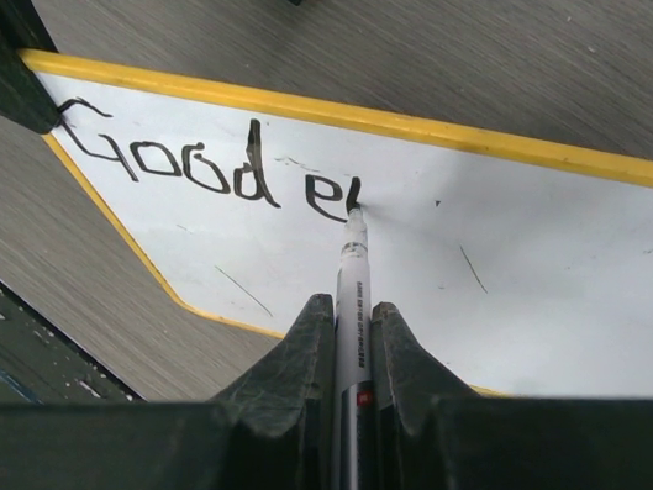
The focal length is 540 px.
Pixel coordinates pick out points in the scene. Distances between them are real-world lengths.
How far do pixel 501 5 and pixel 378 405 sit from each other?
0.284m

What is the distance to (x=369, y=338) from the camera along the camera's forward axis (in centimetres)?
12.4

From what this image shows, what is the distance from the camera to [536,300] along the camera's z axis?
20.5cm

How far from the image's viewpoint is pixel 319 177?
7.31 inches

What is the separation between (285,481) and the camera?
0.182 feet

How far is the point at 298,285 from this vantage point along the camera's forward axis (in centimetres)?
26.9

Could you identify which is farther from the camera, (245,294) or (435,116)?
(435,116)

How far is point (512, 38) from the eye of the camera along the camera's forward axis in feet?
1.000

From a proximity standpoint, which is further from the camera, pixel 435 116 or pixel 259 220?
pixel 435 116

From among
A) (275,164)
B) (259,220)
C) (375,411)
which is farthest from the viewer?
(259,220)

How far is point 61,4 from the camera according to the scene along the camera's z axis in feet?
1.286

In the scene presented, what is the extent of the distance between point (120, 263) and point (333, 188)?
26.9 cm

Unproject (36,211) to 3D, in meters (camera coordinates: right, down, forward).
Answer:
(-0.220, -0.025, 0.423)

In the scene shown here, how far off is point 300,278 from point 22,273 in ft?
0.928

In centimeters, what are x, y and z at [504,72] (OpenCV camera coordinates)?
(10.6, -10.2, 30.9)

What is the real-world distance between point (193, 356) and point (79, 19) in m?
0.253

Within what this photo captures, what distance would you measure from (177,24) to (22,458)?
37.9 cm

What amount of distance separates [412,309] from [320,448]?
0.545ft

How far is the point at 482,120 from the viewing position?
0.316 meters

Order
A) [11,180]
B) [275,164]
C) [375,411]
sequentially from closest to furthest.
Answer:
[375,411] → [275,164] → [11,180]

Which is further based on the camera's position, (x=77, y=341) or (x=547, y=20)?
(x=77, y=341)

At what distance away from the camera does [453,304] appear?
23.0cm

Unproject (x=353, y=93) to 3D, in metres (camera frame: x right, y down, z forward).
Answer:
(0.018, -0.096, 0.337)
